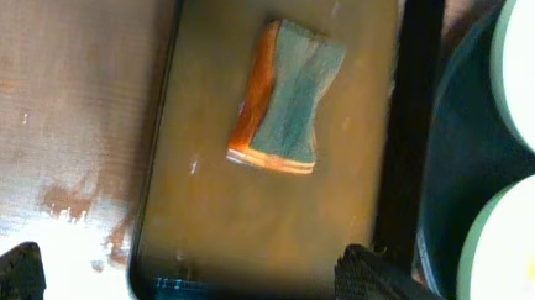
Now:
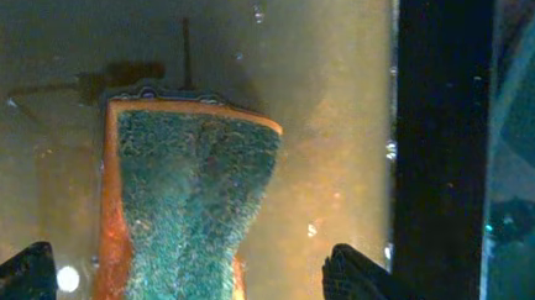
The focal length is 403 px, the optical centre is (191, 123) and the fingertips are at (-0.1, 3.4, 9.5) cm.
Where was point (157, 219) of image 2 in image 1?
[286, 76]
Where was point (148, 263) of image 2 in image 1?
[280, 95]
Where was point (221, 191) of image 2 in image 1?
[314, 73]
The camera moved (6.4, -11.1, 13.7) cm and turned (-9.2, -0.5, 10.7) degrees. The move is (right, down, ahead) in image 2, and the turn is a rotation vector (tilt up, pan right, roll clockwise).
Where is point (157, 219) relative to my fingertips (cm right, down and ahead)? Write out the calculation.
Same point in image 1: (286, 76)
Lens distortion: small
Without the rotation = (286, 76) rotated by (9.2, 0.5, -10.7) degrees = (276, -9)
Disparity in y = -9 − 219 = -228 px
Pixels from centre = -9 − 123 = -132 px
Depth = (focal length × move down − pixels from centre × move ahead) ÷ disparity = (403 × (-11.1) − (-132) × 13.7) ÷ (-228) = (-4473.3 − (-1808.4)) ÷ (-228) = -2664.9 ÷ (-228) = 11.7 cm
Right of the camera = (x − centre x) × depth ÷ focal length = (157 − 191) × 11.7 ÷ 403 = -1.0 cm
Down from the camera = (y − centre y) × depth ÷ focal length = (219 − 123) × 11.7 ÷ 403 = 2.8 cm
From the fingertips = (right, down, depth) − fingertips = (-1.0, 2.8, 11.7) − (-0.1, 3.4, 9.5) = (-0.9, -0.6, 2.2) cm
Between the fingers? no
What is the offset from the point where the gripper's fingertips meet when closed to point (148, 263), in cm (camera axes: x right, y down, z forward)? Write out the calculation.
Same point in image 1: (280, 95)
Lens distortion: small
Without the rotation = (280, 95) rotated by (9.2, 0.5, -10.7) degrees = (273, 12)
Disparity in y = 12 − 263 = -251 px
Pixels from centre = 12 − 123 = -111 px
Depth = (focal length × move down − pixels from centre × move ahead) ÷ disparity = (403 × (-11.1) − (-111) × 13.7) ÷ (-251) = (-4473.3 − (-1520.7)) ÷ (-251) = -2952.6 ÷ (-251) = 11.8 cm
Right of the camera = (x − centre x) × depth ÷ focal length = (148 − 191) × 11.8 ÷ 403 = -1.3 cm
Down from the camera = (y − centre y) × depth ÷ focal length = (263 − 123) × 11.8 ÷ 403 = 4.1 cm
From the fingertips = (right, down, depth) − fingertips = (-1.3, 4.1, 11.8) − (-0.1, 3.4, 9.5) = (-1.2, 0.7, 2.3) cm
Between the fingers? no
